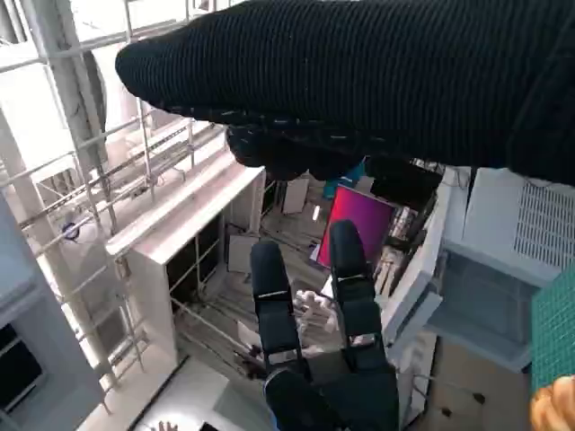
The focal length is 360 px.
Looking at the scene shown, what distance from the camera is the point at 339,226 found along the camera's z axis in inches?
7.38

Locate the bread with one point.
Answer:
[553,406]

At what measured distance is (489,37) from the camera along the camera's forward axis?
0.06 m

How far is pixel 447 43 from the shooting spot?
0.194ft
